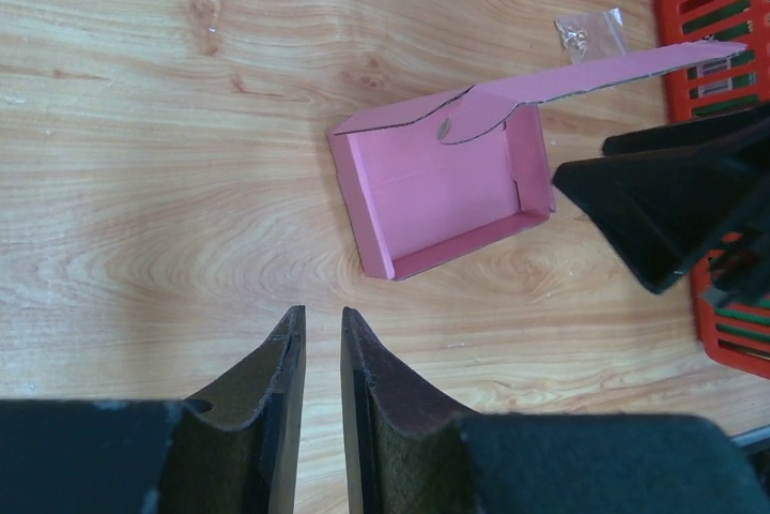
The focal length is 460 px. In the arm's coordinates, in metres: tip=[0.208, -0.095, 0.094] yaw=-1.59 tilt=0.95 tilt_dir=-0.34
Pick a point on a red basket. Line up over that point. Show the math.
Red basket: at (713, 88)
Where the gripper would land: (250, 293)
Gap right in the picture: about 0.340 m
Gap up in the picture: about 0.147 m
Picture right, in the arm's axes = (cos(yaw), sin(yaw)) = (cos(-1.59), sin(-1.59)) = (-0.019, -1.000)
Picture up, in the arm's axes = (-sin(yaw), cos(yaw)) = (1.000, -0.019)
Move = gap right * picture right + gap up * picture up = 0.340 * (-0.019, -1.000) + 0.147 * (1.000, -0.019) = (0.141, -0.343) m
Goal = tip + move = (0.208, -0.095) + (0.141, -0.343) = (0.349, -0.438) m
Distance to move = sqrt(0.141^2 + (-0.343)^2) = 0.371 m
Lined up already (within 0.02 m)? 0.371 >= 0.02, so no
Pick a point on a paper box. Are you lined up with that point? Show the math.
Paper box: at (440, 154)
Where the gripper would land: (250, 293)
Gap right in the picture: about 0.113 m
Gap up in the picture: about 0.079 m
Picture right, in the arm's axes = (cos(yaw), sin(yaw)) = (cos(-1.59), sin(-1.59)) = (-0.019, -1.000)
Picture up, in the arm's axes = (-sin(yaw), cos(yaw)) = (1.000, -0.019)
Move = gap right * picture right + gap up * picture up = 0.113 * (-0.019, -1.000) + 0.079 * (1.000, -0.019) = (0.077, -0.115) m
Goal = tip + move = (0.208, -0.095) + (0.077, -0.115) = (0.285, -0.210) m
Distance to move = sqrt(0.077^2 + (-0.115)^2) = 0.138 m
Lined up (within 0.02 m)? 0.138 >= 0.02, so no
